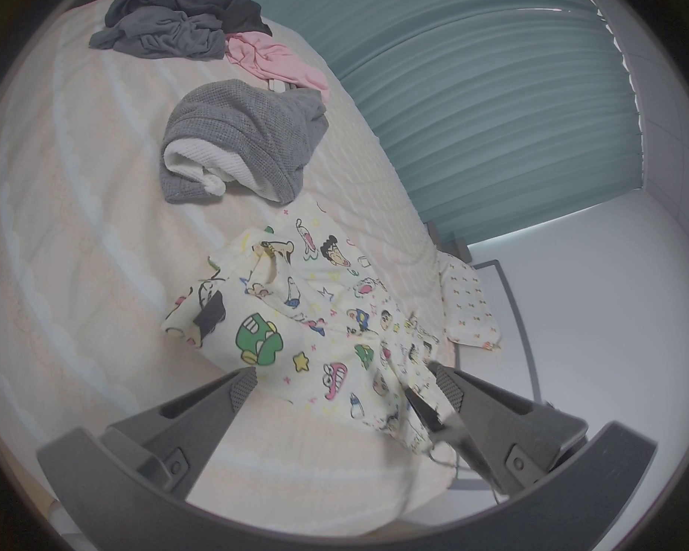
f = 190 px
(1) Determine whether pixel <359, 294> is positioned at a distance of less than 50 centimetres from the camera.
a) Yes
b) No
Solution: a
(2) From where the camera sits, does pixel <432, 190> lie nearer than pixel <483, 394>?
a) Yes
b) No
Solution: b
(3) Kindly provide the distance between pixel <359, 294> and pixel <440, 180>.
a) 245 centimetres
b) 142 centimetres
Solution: b
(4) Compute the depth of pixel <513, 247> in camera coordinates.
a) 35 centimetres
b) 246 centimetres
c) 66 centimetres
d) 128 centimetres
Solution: d
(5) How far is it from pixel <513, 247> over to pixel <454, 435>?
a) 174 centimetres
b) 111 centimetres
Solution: a
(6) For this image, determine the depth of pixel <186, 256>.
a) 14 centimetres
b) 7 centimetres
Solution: a
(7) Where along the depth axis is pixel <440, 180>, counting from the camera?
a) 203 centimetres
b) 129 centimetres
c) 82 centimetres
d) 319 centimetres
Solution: b
